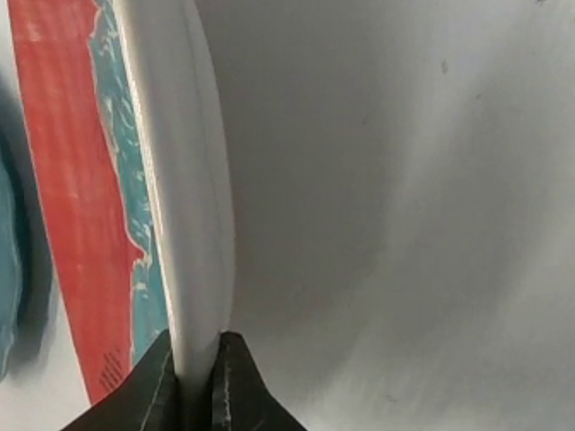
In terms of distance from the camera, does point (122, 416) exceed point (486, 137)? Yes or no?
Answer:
No.
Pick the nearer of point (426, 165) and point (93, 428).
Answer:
Point (93, 428).
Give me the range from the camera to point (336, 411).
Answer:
20.1 cm.
